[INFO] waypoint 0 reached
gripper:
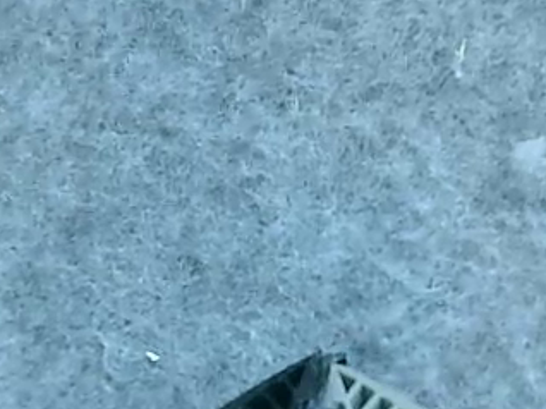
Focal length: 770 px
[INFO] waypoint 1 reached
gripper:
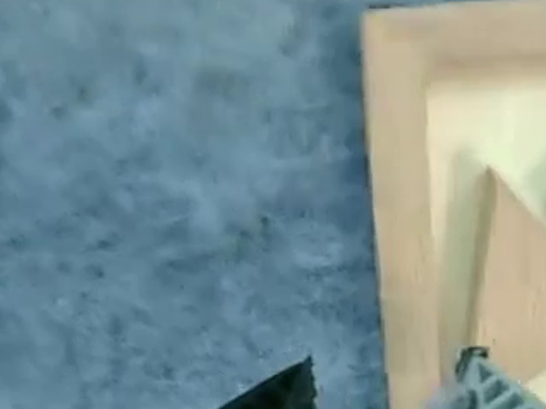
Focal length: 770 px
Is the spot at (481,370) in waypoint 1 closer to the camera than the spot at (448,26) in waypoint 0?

yes

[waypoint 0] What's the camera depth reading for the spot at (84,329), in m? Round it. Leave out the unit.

0.16

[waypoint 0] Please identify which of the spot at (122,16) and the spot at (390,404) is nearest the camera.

spot at (390,404)

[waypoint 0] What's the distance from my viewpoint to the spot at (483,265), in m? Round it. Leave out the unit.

0.13

